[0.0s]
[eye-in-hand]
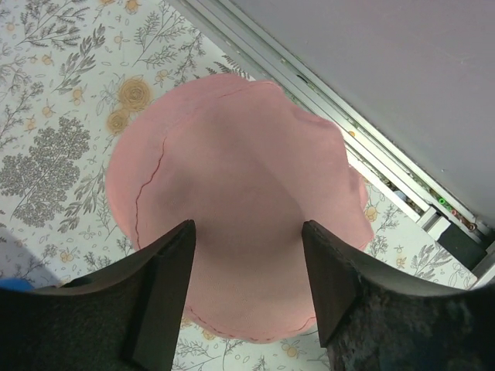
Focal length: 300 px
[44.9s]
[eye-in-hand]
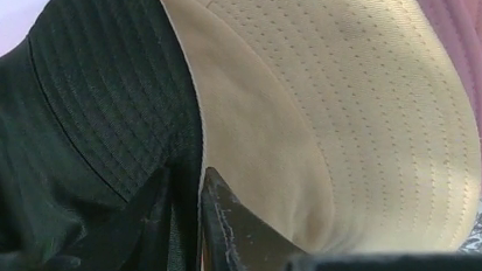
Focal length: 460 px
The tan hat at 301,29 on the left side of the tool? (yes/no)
No.
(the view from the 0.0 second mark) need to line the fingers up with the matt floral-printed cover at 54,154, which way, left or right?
Should be left.
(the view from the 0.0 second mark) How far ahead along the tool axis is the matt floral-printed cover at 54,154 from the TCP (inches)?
Around 8.2 inches to go.
